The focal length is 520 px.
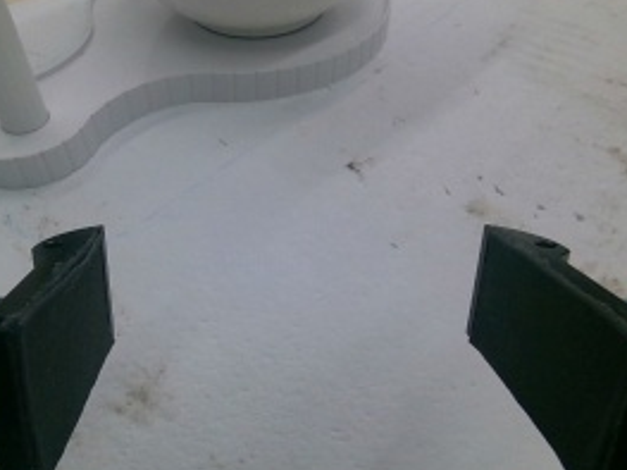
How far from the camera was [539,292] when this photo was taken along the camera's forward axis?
9.0 centimetres

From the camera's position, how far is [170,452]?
138 millimetres

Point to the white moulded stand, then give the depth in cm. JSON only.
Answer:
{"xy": [194, 75], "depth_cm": 23.9}

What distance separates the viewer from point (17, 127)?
0.662ft

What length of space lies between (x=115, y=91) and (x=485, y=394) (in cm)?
19.1

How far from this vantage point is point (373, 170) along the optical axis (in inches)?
8.75

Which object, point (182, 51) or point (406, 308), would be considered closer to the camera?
point (406, 308)

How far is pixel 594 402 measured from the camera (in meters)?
0.078

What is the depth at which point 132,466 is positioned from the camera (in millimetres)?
135

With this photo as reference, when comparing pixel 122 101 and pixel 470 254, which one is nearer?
pixel 470 254

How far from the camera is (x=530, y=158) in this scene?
234 mm

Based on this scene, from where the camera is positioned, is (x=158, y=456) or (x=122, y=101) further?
(x=122, y=101)

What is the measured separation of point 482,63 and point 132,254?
0.207 metres

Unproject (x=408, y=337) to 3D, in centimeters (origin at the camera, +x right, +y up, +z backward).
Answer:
(3.0, -3.3, -17.0)

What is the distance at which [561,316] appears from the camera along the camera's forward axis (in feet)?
0.277

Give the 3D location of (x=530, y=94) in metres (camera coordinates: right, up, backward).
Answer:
(0.103, 0.068, -0.267)

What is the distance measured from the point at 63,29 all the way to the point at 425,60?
192 mm

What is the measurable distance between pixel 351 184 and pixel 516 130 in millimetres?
86
